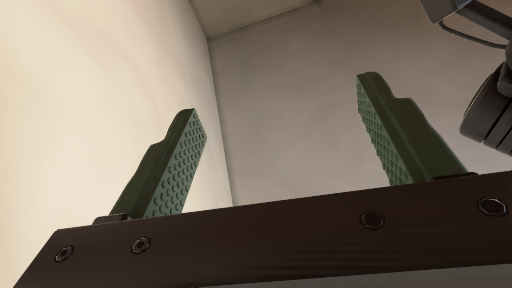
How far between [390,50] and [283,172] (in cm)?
116.8

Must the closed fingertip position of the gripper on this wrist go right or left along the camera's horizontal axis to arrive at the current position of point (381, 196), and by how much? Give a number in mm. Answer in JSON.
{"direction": "right", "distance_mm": 16}

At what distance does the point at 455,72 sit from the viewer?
5.950 feet

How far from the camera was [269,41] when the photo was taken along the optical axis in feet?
7.970

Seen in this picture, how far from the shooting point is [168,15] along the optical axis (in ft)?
5.171

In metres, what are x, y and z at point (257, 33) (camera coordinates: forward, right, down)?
(2.529, 0.013, -0.949)

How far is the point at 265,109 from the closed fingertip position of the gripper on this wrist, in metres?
1.894

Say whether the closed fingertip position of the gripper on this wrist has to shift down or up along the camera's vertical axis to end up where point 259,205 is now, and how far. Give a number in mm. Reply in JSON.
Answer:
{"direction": "down", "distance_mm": 32}

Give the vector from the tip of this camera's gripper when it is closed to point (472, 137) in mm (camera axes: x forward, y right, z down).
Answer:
(91, 168, 13)

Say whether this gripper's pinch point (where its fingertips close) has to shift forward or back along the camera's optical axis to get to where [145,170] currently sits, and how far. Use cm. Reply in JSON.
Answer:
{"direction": "back", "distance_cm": 3.6}

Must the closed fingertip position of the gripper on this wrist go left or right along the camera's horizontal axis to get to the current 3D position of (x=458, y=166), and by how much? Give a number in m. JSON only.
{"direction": "right", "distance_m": 0.044}

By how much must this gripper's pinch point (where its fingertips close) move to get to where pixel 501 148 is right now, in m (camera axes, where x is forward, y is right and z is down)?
(0.077, 0.181, 0.022)

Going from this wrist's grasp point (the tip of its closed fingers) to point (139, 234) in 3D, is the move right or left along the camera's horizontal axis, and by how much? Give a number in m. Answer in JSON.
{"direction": "left", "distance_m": 0.038}

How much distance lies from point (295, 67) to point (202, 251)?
2.225 m

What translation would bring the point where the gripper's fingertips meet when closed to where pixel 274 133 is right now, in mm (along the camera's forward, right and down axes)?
(1749, 110, -50)

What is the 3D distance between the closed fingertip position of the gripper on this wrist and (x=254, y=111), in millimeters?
1907

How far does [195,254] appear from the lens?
6.1 cm

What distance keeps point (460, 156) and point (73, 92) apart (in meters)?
1.711

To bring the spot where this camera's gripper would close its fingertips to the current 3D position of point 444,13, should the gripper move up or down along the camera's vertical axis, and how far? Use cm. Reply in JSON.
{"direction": "up", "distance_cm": 7.5}

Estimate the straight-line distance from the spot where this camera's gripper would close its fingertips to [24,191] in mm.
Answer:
457
